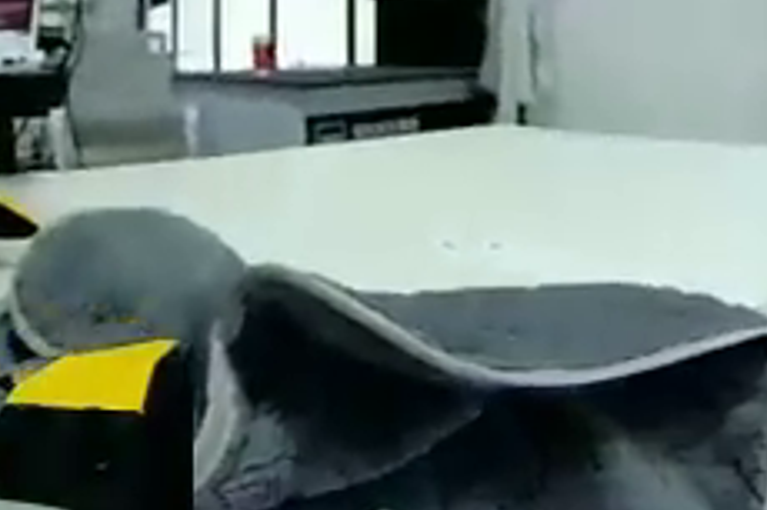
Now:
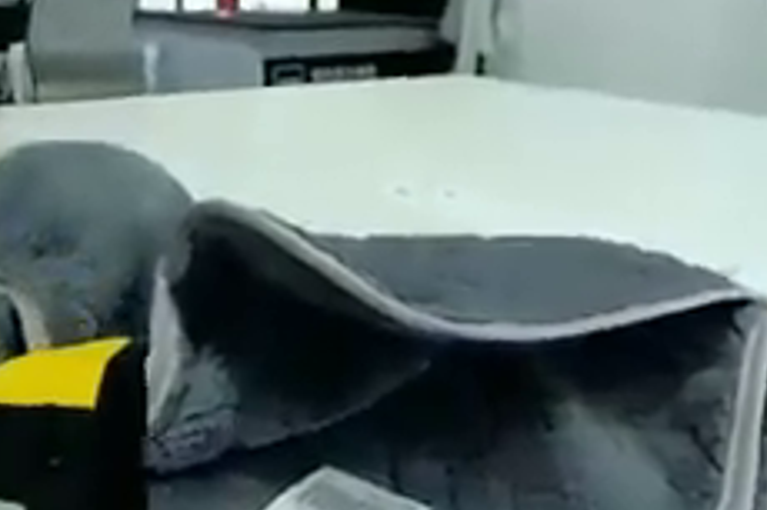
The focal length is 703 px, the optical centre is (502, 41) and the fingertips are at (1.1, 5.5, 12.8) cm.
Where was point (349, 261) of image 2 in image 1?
[398, 317]
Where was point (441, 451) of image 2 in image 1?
[493, 493]
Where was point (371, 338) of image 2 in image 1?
[422, 390]
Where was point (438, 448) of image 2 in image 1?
[489, 490]
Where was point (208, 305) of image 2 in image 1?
[264, 365]
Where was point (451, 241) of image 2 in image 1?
[497, 292]
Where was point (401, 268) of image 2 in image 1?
[449, 321]
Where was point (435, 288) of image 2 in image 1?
[482, 339]
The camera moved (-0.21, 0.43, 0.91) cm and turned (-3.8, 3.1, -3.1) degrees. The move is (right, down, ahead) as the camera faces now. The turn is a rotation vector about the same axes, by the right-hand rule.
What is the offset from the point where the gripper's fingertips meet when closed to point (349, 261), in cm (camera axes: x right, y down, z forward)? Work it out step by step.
Same point in image 1: (398, 317)
Lens distortion: too large to triangulate
Depth ≈ 18.7 cm
Right of the camera ≈ -4.3 cm
Down from the camera ≈ 6.2 cm
From the fingertips = (right, down, depth) - fingertips = (-4.3, 6.2, 18.7) - (1.1, 5.5, 12.8) = (-5.4, 0.7, 5.9) cm
Would closing now pinch that exact spot? no
